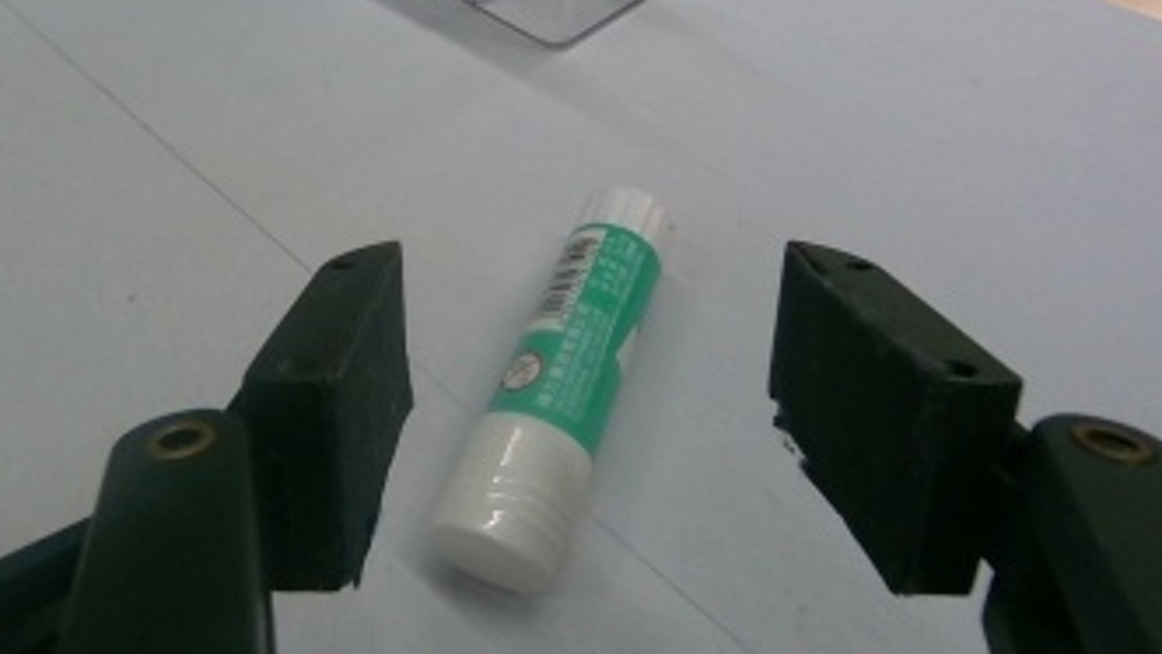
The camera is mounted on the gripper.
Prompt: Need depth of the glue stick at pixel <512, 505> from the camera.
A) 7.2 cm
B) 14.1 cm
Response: B

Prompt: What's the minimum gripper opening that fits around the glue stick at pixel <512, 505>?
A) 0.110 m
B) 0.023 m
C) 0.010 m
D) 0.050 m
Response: B

